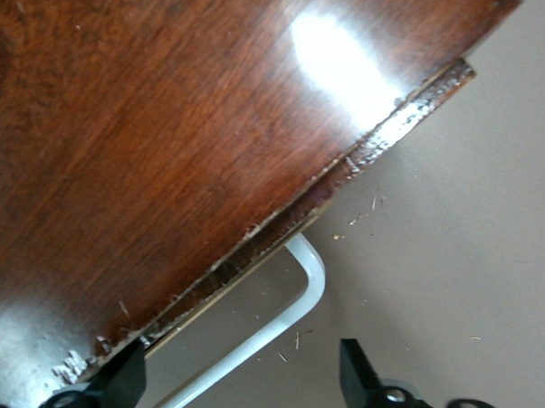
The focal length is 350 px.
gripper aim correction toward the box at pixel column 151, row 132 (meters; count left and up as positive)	0.02, 0.09
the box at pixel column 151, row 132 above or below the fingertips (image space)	above
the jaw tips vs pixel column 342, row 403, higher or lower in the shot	higher
